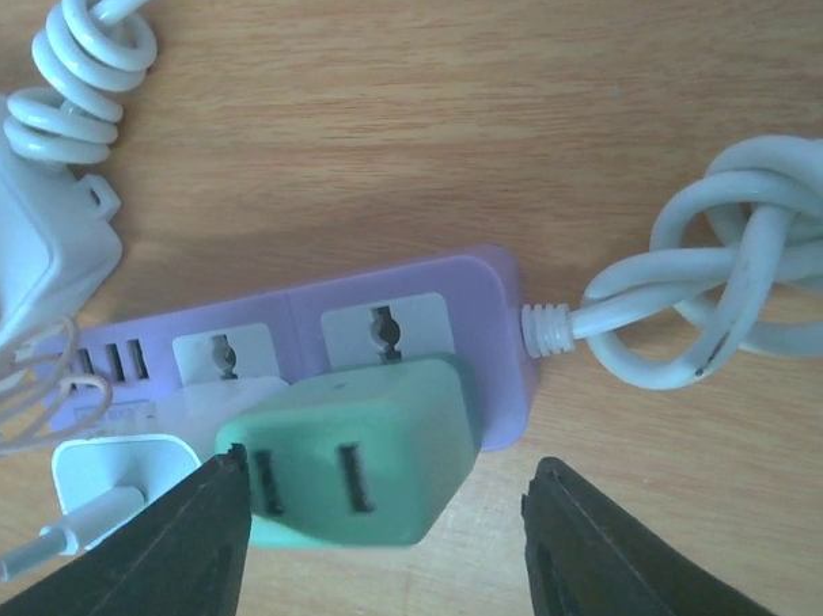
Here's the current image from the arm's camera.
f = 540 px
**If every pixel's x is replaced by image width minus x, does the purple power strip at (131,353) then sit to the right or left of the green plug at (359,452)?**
right

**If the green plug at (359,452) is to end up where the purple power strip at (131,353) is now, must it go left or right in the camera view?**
left

